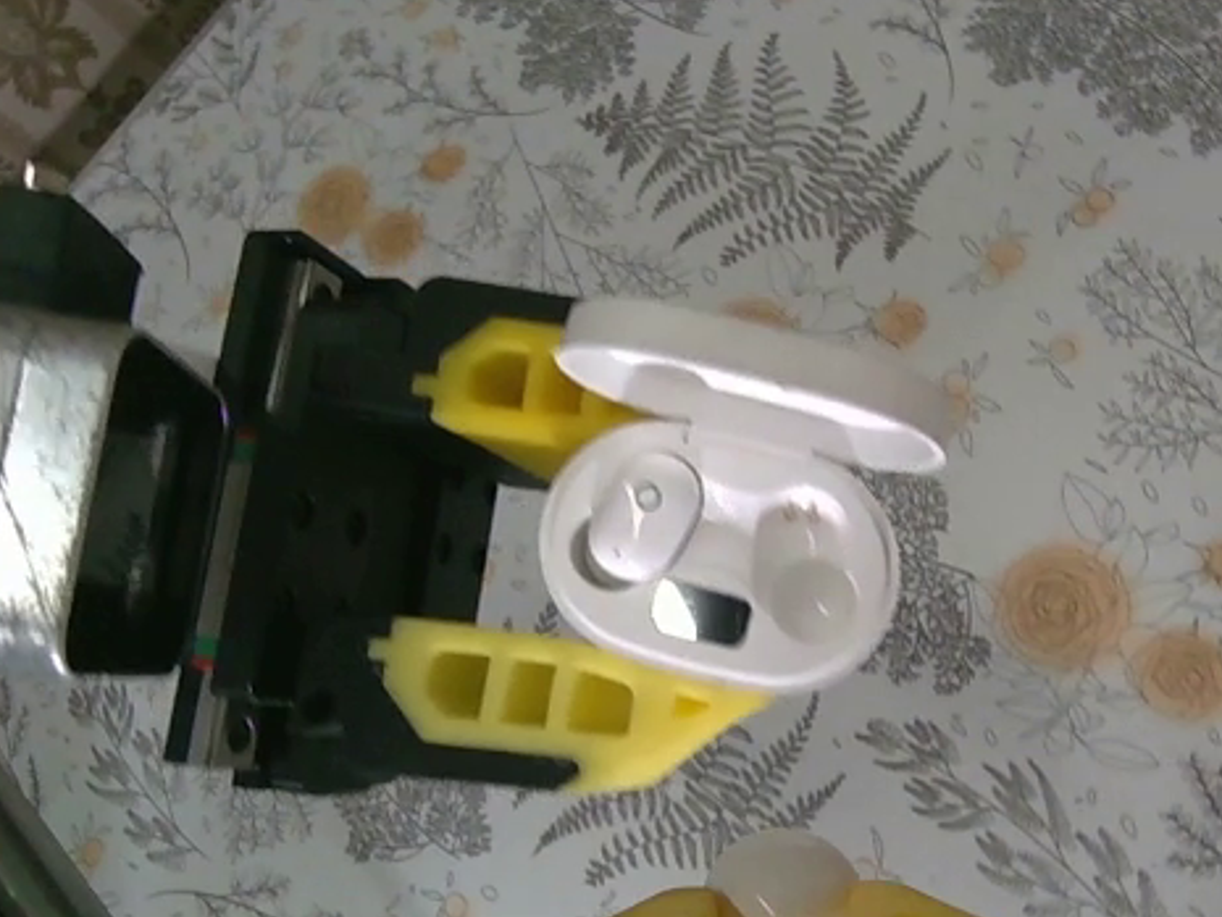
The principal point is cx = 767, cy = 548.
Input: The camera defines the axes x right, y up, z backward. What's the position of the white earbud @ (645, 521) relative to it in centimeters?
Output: (-2.0, 0.4, -16.5)
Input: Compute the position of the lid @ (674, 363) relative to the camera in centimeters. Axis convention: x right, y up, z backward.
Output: (-1.2, 2.5, -13.7)
